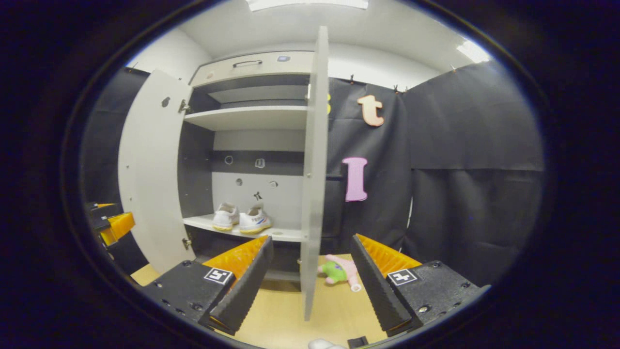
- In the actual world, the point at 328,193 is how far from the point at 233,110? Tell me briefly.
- approx 733 mm
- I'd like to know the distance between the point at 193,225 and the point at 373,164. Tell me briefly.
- I get 1034 mm.
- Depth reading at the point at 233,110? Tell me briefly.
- It's 413 mm away.
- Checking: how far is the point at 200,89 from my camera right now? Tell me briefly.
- Looks like 394 mm.
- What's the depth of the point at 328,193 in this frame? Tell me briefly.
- 949 mm from the camera.
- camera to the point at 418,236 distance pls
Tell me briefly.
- The depth is 875 mm.
